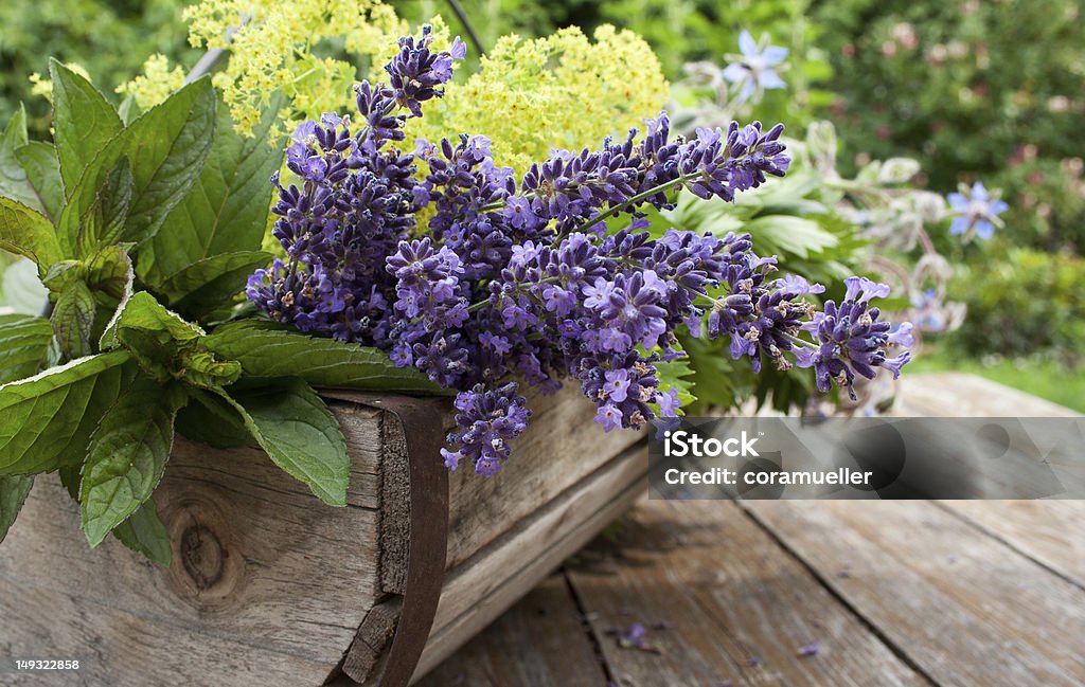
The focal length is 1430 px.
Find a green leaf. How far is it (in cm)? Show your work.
Location: (314, 360)
Endpoints: (208, 336), (446, 393)
Apparent span = sqrt((446 - 208)^2 + (393 - 336)^2) = 245 px
Actual span ≈ 6.7 cm
Distance from the camera = focal length * actual span / apparent span = 1430 * 6.7 / 245 = 39.1 cm
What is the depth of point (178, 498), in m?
0.419
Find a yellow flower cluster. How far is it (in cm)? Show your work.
Location: (550, 95)
Endpoints: (407, 128), (661, 70)
Apparent span = sqrt((661 - 407)^2 + (128 - 70)^2) = 261 px
Actual span ≈ 8.4 cm
Distance from the camera = focal length * actual span / apparent span = 1430 * 8.4 / 261 = 46.0 cm
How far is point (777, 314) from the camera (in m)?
0.352
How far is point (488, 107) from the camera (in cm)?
42.4
